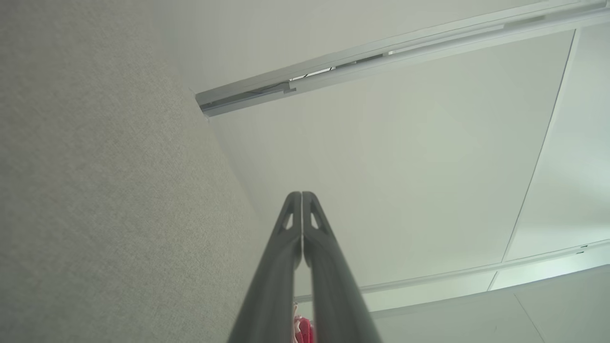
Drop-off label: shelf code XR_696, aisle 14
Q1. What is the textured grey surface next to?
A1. It is next to the large smooth, pale panels.

Q2. Is the spot at pixel (421, 210) farther from the camera than the spot at pixel (233, 160), or is it the other way around?
A2. the spot at pixel (421, 210)

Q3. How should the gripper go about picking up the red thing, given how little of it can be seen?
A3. Move the camera to see all of it first, then close the fingers slowly and gently.

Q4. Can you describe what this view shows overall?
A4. The tilted view shows a plain grey, finely textured surface on the left and large pale panels on the right, with long metallic strips running across them. Two dark gripper fingers reach in from the bottom. A small bit of something red shows beside them.

Q5. The rail at (381, 61) closer than the spot at pixel (50, 19)? Answer yes or no.
A5. no

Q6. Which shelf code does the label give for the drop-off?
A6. XR_696

Q7. In this picture, how far from the camera is the spot at pixel (225, 88)?
A7. roughly 608 mm

